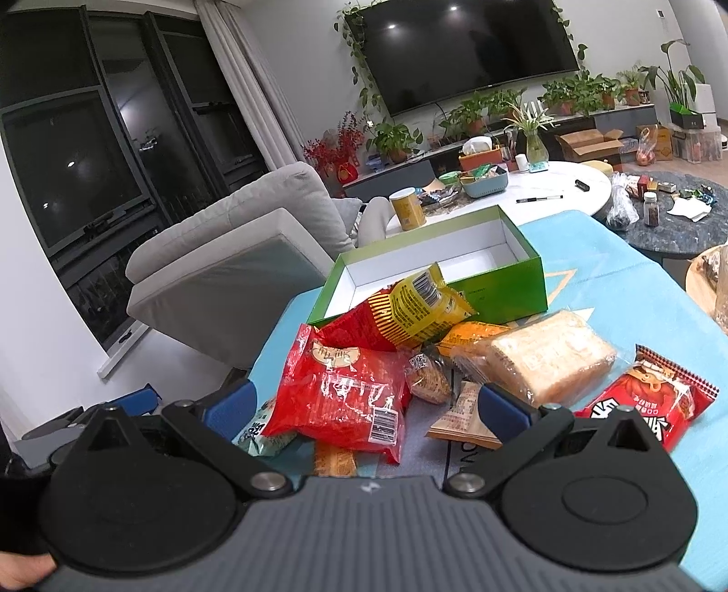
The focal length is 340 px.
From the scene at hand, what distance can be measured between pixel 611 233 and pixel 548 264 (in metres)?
0.13

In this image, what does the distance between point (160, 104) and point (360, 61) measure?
146.4 centimetres

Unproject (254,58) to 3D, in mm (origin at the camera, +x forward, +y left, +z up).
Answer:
(1963, 849, 1847)

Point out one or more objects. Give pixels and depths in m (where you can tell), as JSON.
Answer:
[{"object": "dark low table", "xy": [683, 219]}, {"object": "red packet", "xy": [646, 396], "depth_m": 0.177}, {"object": "clear-wrapped bread block", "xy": [546, 360]}, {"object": "red-and-yellow bag", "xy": [410, 314], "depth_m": 0.309}, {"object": "white round table", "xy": [546, 191], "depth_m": 0.874}]

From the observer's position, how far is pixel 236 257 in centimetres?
60.4

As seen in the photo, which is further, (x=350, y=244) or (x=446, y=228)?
(x=350, y=244)

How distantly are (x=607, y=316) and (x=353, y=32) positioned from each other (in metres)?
2.62

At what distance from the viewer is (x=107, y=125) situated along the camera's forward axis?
1038mm

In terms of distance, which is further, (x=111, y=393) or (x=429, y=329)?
(x=111, y=393)

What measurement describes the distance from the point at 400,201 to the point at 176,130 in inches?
60.60

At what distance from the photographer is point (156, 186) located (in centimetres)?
138.4

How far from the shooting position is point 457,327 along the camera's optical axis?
34.1 centimetres

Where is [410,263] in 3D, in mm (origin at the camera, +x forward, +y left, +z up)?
(554, -72, 66)

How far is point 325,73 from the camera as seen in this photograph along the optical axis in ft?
7.02

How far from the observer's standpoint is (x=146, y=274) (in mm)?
738

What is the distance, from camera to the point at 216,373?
4.532 ft

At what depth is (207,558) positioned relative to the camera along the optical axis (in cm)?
3.4

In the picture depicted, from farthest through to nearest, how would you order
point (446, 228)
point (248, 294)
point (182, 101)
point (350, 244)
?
point (182, 101)
point (350, 244)
point (248, 294)
point (446, 228)
